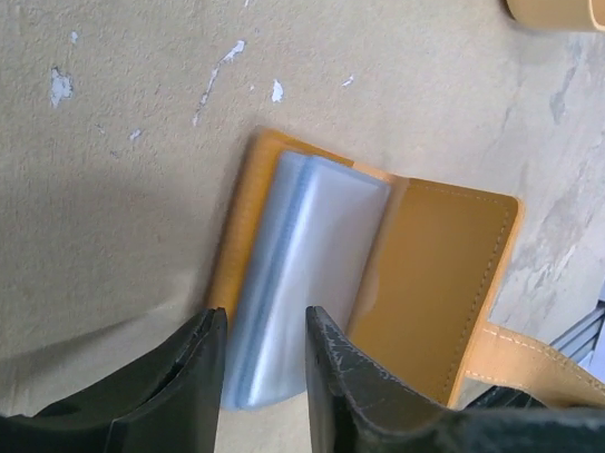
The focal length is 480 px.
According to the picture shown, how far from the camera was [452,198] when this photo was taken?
0.594 ft

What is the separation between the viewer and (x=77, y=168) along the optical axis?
12.3 centimetres

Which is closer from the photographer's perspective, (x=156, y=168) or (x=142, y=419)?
(x=142, y=419)

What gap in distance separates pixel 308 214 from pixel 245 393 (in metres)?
0.07

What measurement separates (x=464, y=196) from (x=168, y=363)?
127 millimetres

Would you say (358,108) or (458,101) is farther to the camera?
(458,101)

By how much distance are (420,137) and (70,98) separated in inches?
6.47

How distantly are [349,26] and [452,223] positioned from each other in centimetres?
8.2

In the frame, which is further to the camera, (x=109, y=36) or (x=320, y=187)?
(x=320, y=187)

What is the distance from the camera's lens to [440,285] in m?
0.18

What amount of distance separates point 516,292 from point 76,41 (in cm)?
38.5

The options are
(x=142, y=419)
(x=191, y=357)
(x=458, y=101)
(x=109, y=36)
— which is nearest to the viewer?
(x=142, y=419)

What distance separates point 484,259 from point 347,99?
3.14 inches

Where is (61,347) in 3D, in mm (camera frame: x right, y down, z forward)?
(-69, 35, 134)

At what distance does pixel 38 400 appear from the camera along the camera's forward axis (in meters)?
0.13

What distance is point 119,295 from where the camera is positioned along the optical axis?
0.14 m

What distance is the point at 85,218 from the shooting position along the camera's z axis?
12.9 cm

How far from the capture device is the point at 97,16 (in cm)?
11.7

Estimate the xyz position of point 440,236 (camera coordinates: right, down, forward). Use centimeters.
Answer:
(5.2, 0.4, 18.1)

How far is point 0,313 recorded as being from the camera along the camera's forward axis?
0.12m

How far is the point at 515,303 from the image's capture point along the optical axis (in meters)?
0.41

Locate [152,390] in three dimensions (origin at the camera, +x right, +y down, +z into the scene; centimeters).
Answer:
(-2.5, 2.8, 7.9)

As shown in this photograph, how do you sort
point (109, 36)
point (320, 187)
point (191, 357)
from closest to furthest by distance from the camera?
1. point (191, 357)
2. point (109, 36)
3. point (320, 187)
